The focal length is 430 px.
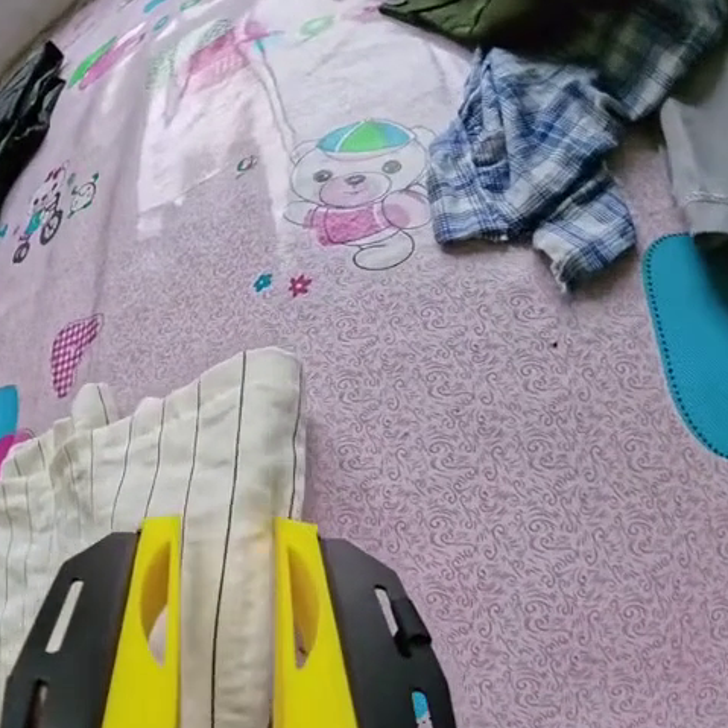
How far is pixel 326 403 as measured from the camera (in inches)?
10.03

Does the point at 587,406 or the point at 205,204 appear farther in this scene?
the point at 205,204

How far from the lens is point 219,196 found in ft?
1.170

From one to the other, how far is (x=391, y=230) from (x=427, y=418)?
12.6cm

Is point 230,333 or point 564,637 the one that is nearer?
point 564,637

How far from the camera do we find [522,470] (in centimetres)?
21.1

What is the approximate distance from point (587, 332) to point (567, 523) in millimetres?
98

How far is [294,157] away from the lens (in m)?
0.343

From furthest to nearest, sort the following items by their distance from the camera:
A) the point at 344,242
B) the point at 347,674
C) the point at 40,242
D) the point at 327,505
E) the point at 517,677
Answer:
the point at 40,242 → the point at 344,242 → the point at 327,505 → the point at 517,677 → the point at 347,674

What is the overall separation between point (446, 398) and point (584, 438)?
7.4 cm

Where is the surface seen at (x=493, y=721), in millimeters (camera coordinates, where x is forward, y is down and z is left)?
(164, 164, -80)

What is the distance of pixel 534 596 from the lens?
0.185m

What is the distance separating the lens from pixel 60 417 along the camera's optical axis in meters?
0.345

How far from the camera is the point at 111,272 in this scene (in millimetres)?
379

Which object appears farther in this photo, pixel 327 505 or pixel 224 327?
pixel 224 327

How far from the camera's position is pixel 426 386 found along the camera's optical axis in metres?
0.241

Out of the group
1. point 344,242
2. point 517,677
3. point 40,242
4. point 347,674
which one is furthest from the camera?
point 40,242

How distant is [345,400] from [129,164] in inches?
16.06

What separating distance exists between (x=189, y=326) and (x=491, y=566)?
0.262 m

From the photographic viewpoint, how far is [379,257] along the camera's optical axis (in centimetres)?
28.1

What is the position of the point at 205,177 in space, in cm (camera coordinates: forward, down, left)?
(37.5, -18.0, 12.9)

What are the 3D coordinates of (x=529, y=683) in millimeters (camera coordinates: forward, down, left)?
(168, 141, -94)

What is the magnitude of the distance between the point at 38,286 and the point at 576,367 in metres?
0.565
